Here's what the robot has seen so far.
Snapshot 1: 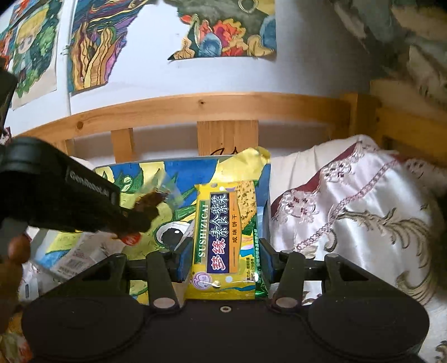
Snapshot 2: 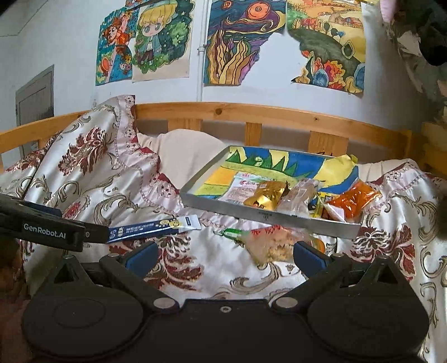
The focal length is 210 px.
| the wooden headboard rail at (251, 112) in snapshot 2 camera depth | 0.562 metres |
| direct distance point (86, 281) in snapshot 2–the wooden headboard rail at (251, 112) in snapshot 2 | 0.582 metres |
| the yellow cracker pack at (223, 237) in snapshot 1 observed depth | 0.131 metres |
